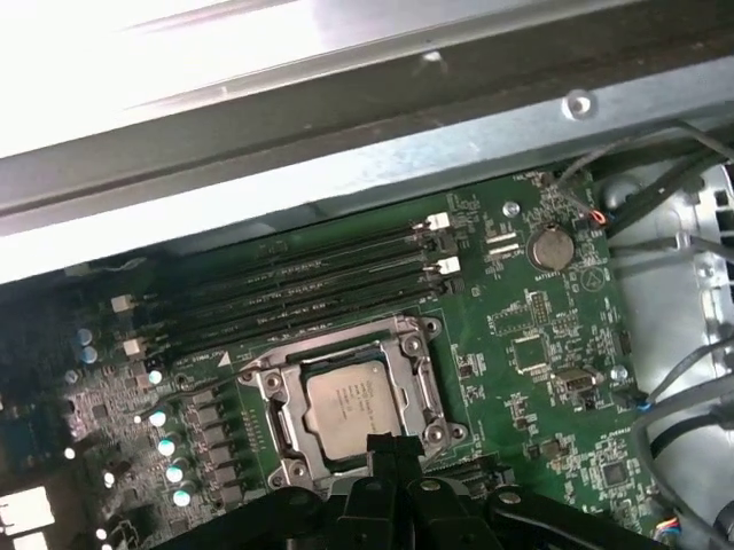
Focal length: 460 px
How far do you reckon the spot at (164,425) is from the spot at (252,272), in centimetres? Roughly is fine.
9
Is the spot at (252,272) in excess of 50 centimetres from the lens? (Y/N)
N
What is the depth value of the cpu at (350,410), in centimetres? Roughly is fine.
22
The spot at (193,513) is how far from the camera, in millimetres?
230
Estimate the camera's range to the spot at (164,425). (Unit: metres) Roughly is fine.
0.23
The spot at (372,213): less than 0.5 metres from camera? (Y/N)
Y
